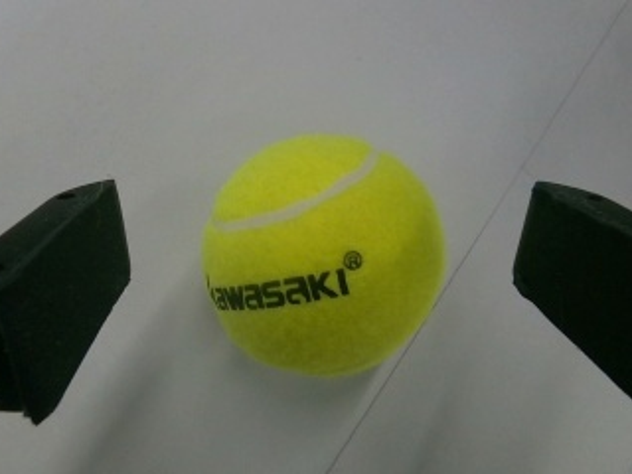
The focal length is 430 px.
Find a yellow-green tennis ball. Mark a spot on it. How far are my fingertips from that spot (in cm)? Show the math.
Where the fingertips would meet: at (313, 218), depth ≈ 10.8 cm
Yellow-green tennis ball: at (324, 251), depth ≈ 9.0 cm
Ahead = object depth - fingertip depth = 9.0 - 10.8 = -1.8 cm
Right of the fingertips ≈ 0.2 cm
Down from the fingertips ≈ 0.8 cm
Distance = √(ahead² + right² + down²) = √((-1.8)² + 0.2² + 0.8²) = 2.0 cm
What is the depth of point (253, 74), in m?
0.172
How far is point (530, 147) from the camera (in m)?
0.186
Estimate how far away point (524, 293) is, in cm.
9.2
